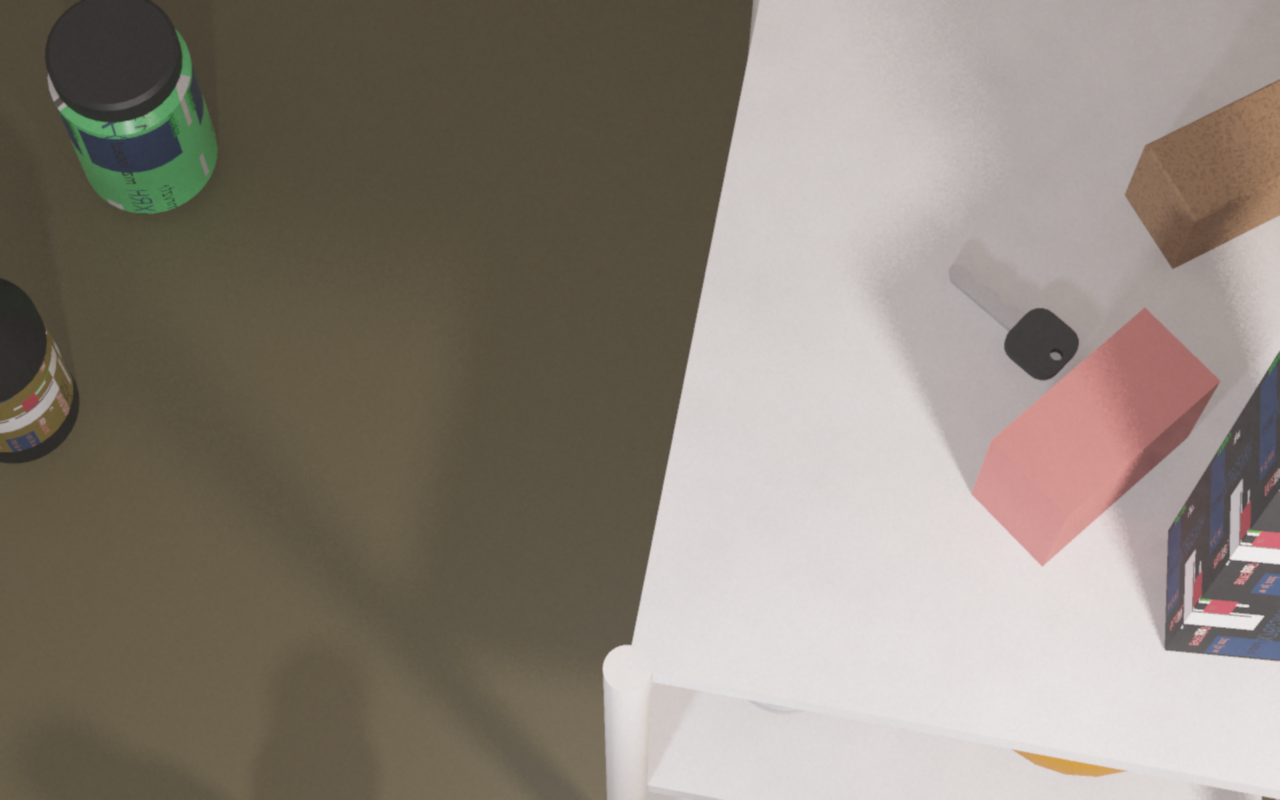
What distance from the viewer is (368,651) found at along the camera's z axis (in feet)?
3.691

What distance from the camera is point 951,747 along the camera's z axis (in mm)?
946

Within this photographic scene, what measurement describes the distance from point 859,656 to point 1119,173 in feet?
0.596

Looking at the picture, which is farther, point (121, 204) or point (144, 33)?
point (121, 204)

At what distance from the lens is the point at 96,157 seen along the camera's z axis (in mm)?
1142

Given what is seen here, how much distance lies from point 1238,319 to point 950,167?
102mm

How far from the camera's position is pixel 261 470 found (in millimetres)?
1153

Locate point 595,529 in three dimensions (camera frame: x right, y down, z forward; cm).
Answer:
(-1.9, 5.5, 114.4)

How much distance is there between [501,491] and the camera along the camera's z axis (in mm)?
1150

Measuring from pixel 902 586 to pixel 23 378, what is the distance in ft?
1.424

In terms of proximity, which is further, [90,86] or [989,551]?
[90,86]

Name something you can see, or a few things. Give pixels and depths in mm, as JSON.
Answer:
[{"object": "jar", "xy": [131, 103], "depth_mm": 1100}]

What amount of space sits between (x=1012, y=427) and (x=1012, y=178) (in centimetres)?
11.4

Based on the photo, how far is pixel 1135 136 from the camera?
0.860 meters

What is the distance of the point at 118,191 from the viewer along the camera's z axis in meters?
1.170

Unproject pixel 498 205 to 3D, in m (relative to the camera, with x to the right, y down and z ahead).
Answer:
(-0.063, -0.087, 1.198)

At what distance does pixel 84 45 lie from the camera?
1108mm

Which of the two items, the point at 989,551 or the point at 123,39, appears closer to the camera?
the point at 989,551
